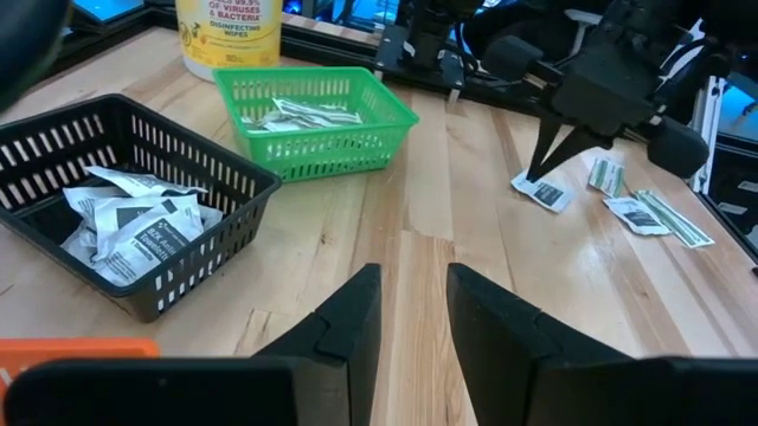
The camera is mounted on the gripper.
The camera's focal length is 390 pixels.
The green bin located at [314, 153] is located 22.7 centimetres from the end effector's fingertips.
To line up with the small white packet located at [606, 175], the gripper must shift right.
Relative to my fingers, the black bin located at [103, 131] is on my left.
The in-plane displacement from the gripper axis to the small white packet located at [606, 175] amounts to 26.0 centimetres right and 5.5 centimetres down.
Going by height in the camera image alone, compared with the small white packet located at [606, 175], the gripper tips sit lower.
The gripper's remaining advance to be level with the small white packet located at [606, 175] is 35.4 centimetres.
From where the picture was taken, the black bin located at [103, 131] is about 28.0 centimetres away.
